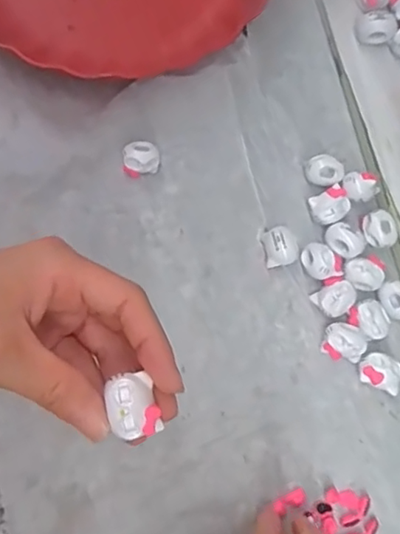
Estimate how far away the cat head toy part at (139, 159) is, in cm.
37.3
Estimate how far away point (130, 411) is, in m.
0.22
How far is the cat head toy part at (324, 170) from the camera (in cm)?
38.0
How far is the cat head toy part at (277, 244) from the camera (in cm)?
36.5
